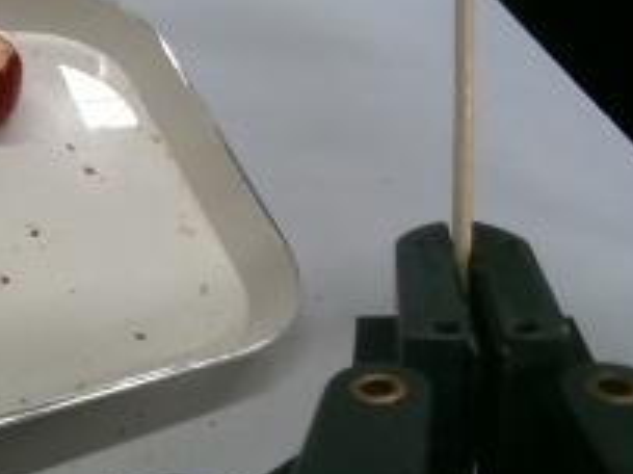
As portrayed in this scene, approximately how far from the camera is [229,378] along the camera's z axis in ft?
0.606

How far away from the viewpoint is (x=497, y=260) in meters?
0.089

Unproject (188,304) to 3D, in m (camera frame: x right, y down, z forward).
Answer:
(-0.035, 0.019, 0.192)

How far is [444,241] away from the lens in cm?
9.8

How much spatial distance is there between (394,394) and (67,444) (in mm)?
111

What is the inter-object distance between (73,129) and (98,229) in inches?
1.58

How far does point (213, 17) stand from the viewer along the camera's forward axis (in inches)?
11.95

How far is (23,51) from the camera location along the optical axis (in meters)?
0.230

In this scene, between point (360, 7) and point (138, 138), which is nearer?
point (138, 138)

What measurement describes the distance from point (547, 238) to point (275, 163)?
136 millimetres

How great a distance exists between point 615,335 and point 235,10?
223mm

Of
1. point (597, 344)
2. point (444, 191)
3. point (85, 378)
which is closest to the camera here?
point (85, 378)

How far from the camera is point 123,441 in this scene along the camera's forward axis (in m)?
0.162

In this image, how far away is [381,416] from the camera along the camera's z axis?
0.216 ft

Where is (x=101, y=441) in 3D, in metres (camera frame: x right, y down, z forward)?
(-0.048, 0.047, 0.159)

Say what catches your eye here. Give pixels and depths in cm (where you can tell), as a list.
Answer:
- thin wooden skewer [463, 57]
- white tray [194, 163]: 22.2 cm

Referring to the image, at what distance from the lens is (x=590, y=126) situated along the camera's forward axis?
0.426m

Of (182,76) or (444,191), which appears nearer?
(182,76)
